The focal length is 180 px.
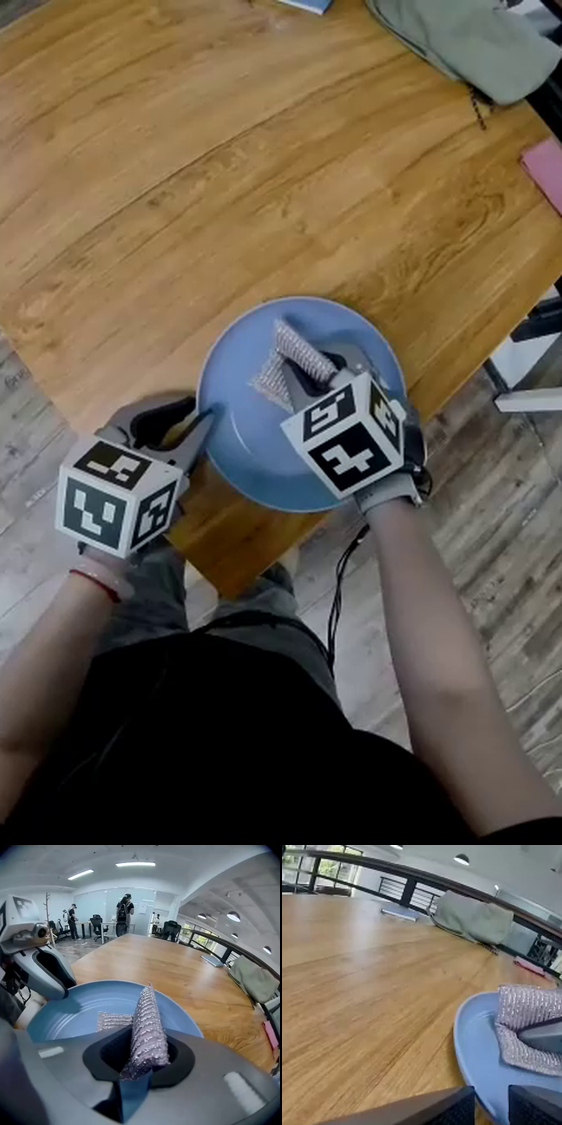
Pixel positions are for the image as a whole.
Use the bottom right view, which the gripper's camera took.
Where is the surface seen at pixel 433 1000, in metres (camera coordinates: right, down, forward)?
(0.015, 0.021, 0.248)

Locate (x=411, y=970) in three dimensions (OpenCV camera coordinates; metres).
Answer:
(-0.018, -0.024, 0.313)

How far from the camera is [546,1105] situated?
2.16 inches

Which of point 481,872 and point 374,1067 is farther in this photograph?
point 481,872

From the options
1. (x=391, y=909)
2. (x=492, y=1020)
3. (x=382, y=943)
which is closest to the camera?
(x=492, y=1020)

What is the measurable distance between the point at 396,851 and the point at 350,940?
744.2 centimetres

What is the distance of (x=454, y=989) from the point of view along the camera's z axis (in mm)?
291

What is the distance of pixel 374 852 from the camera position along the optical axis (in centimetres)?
604.1

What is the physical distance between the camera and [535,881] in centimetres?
415.4

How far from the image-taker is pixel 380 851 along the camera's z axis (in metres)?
6.096

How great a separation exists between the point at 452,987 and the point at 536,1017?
156 mm

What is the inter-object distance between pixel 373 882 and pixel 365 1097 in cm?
736.9

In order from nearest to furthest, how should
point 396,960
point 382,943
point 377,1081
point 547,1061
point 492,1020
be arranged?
point 377,1081, point 547,1061, point 492,1020, point 396,960, point 382,943

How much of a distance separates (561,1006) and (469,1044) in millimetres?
111

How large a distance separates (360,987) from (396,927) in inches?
14.54

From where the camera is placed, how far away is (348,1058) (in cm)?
14.2

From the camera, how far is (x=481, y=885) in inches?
203.58

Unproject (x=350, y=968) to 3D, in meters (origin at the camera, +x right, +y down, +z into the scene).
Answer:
(-0.103, -0.024, 0.268)

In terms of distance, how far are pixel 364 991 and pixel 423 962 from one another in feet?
0.528

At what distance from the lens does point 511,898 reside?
489.9cm

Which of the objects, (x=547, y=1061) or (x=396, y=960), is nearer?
(x=547, y=1061)

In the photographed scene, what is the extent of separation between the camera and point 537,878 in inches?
160.01

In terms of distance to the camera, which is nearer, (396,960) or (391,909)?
(396,960)
